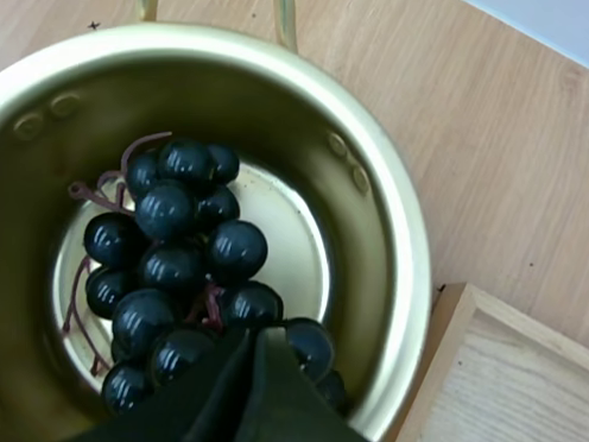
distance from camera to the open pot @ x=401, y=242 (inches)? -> ~5.8 inches
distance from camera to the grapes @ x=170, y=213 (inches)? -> ~6.1 inches
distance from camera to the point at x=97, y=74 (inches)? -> ~6.3 inches
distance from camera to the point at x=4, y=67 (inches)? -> ~8.8 inches
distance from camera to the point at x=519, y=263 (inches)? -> ~8.8 inches
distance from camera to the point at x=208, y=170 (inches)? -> ~6.7 inches
